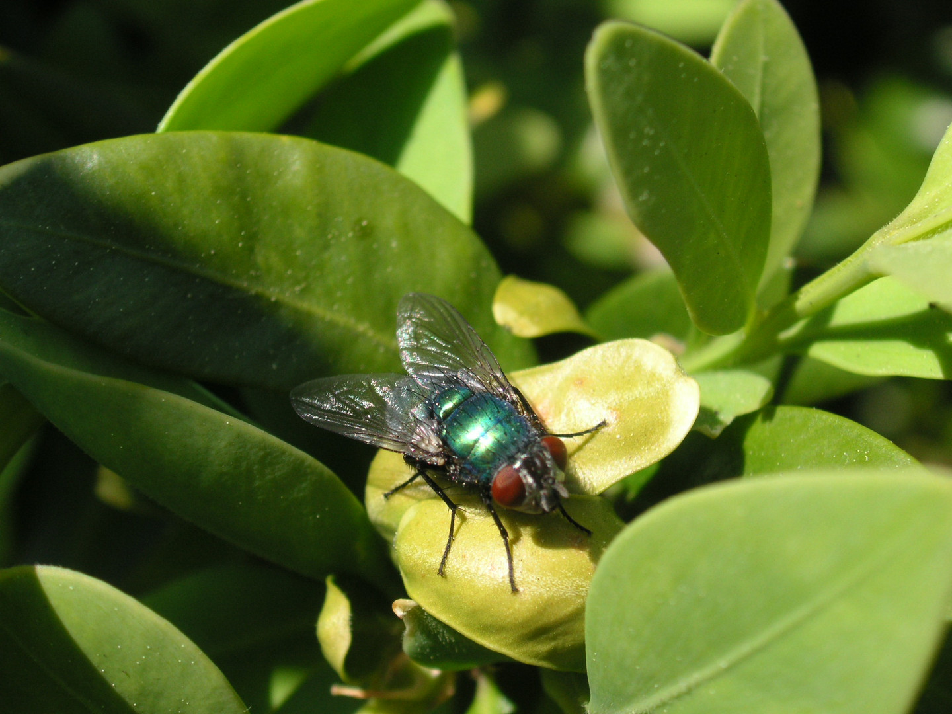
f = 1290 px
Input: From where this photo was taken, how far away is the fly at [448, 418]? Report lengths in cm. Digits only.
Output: 5.3
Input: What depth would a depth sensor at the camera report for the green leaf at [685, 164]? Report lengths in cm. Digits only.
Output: 4.3
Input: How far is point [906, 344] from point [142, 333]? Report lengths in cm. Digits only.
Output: 2.7
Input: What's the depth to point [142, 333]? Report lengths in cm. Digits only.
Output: 4.6
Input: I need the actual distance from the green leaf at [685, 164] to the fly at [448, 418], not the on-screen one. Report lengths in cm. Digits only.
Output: 1.6
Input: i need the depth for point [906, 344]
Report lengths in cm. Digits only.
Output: 4.6
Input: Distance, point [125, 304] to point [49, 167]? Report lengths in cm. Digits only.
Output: 0.5
